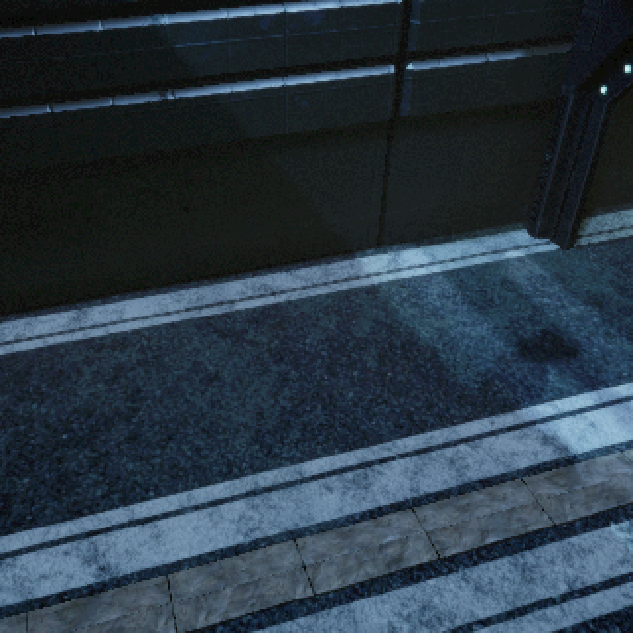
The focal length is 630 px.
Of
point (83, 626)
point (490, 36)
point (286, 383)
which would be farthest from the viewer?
point (490, 36)

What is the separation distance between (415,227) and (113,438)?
5899 mm

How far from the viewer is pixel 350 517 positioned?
6710mm

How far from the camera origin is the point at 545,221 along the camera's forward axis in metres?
10.8

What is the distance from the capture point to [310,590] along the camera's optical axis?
238 inches

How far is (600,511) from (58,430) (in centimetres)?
585

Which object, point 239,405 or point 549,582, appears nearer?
point 549,582

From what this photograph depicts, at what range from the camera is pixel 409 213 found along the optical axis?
1032 cm

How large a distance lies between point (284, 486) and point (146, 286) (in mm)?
4097

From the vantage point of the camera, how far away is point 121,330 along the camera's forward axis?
28.5 feet

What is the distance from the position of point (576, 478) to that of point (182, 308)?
534cm

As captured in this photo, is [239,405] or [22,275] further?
[22,275]

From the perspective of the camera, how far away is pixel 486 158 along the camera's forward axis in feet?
33.4

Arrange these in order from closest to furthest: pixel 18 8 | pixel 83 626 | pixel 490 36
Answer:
pixel 83 626
pixel 18 8
pixel 490 36

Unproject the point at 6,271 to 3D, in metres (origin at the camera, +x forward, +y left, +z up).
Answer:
(8.40, 4.35, 0.64)

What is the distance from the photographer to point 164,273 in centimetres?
935

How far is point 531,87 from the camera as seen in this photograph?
9.40 metres

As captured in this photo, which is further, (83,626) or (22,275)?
(22,275)

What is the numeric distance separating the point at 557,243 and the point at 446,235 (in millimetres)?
1741

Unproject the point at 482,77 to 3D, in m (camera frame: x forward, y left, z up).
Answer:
(8.99, -2.33, 3.43)

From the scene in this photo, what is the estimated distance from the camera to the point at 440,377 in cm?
829

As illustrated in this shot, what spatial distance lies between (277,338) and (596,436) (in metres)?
3.94

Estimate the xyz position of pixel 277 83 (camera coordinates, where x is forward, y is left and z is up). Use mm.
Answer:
(7954, 525, 3059)
